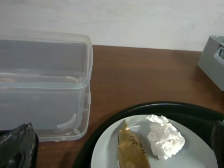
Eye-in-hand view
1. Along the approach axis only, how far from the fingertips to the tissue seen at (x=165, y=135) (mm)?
127 mm
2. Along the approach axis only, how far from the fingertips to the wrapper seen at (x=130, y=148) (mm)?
108 mm
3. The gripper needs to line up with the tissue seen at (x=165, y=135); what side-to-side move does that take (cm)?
6.1 cm right
